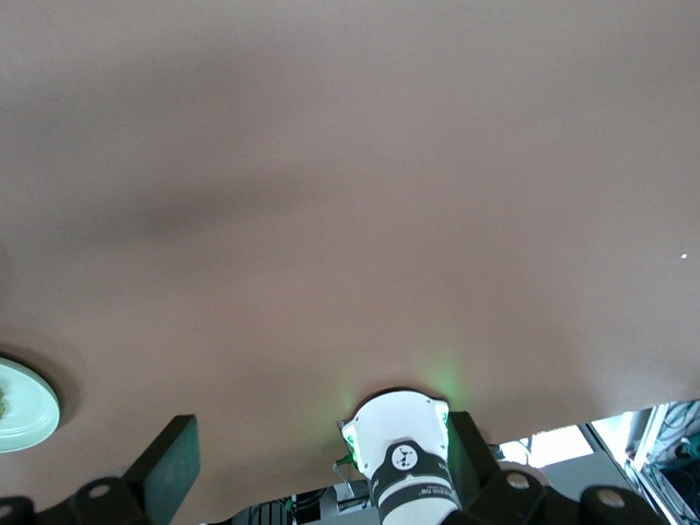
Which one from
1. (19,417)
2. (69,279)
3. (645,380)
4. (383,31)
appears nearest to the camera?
(383,31)

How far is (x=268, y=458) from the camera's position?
768mm

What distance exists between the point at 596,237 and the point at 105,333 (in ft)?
2.233

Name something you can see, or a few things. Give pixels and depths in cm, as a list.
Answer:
- mint plate [22,407]: 59.7 cm

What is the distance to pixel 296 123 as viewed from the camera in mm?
445

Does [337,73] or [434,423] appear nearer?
[337,73]

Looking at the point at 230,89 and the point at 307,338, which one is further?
the point at 307,338

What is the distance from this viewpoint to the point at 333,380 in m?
0.672

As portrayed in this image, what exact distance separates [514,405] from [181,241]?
64.0 cm

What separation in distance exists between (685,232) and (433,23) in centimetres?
47.8

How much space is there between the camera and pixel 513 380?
2.406 ft

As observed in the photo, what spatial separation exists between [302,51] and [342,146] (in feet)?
0.335

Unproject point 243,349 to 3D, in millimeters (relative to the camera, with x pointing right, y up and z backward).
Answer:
(-157, -123, -610)

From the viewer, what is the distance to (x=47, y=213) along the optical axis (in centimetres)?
46.2

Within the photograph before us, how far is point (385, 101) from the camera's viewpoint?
444 millimetres

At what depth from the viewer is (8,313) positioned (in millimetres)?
524

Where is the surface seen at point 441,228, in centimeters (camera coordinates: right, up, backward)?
(11.3, 4.6, -54.0)

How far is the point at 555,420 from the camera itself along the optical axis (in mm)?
823
